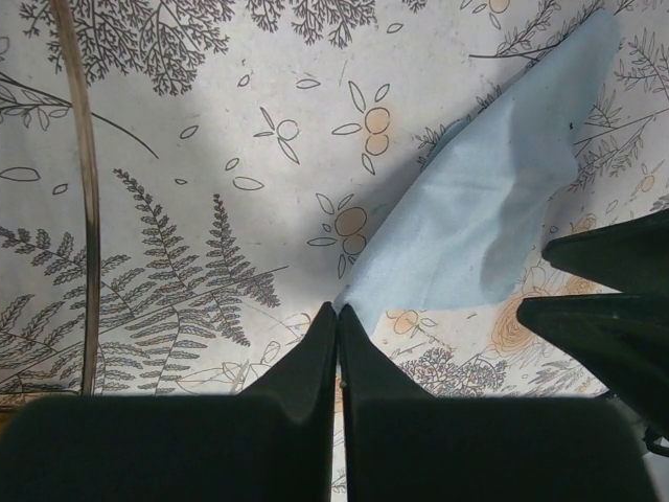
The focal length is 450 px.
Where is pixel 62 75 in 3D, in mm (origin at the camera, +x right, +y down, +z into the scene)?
(-67, -43, 112)

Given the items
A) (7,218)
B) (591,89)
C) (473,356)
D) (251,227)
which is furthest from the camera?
(473,356)

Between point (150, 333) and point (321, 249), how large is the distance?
65 mm

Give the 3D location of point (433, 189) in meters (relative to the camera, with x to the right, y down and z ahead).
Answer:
(0.036, -0.022, 0.163)

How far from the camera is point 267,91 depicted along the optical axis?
133 millimetres

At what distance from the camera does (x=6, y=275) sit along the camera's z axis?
4.97 inches

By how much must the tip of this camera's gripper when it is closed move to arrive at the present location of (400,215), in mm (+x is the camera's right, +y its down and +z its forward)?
(22, -33, 8)

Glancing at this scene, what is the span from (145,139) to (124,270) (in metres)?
0.041

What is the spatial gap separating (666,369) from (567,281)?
0.267ft

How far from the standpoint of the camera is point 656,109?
207 millimetres

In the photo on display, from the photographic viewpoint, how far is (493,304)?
221mm

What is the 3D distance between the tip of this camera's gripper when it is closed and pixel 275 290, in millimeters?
29

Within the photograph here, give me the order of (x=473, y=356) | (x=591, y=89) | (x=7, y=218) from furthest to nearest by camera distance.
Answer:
(x=473, y=356) > (x=591, y=89) > (x=7, y=218)

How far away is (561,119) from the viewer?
0.598 ft

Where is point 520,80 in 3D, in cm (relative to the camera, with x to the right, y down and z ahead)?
(7.0, -6.4, 16.7)

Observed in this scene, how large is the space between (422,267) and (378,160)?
48 mm

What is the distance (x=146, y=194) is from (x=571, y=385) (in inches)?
11.31

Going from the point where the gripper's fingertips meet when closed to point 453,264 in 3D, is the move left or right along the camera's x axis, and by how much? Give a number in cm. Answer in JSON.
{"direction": "right", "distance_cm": 4.9}

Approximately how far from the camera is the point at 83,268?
133mm

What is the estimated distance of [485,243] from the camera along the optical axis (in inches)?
7.61

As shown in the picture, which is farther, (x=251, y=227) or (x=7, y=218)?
(x=251, y=227)

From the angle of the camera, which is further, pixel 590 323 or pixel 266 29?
pixel 590 323

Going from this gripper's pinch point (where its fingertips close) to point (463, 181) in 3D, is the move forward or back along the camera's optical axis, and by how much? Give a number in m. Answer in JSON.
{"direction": "forward", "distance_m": 0.019}

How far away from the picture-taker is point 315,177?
5.96 inches

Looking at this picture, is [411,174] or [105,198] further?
[411,174]

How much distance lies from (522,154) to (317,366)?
13.0 centimetres

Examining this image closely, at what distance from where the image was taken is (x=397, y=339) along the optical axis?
7.97 inches
